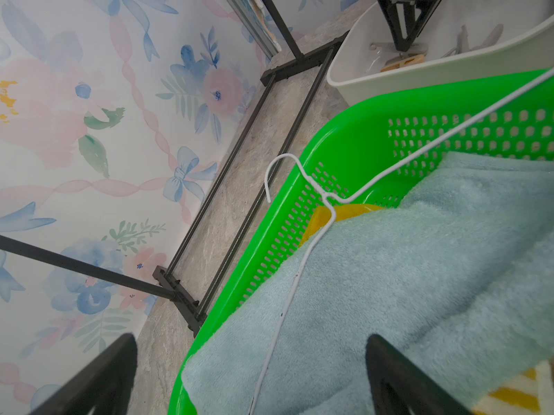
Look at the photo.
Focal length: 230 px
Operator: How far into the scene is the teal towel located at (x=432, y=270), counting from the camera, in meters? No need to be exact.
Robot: The depth is 0.15 meters.
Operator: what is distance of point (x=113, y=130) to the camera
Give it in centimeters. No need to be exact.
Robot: Approximately 49 centimeters.
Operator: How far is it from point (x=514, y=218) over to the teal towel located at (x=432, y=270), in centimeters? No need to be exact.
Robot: About 6 centimeters apart.
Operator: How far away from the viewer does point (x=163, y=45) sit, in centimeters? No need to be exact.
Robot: Its depth is about 57 centimeters.
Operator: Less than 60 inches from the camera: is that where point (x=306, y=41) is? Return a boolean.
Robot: True
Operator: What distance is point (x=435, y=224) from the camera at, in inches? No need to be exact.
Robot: 7 inches from the camera.
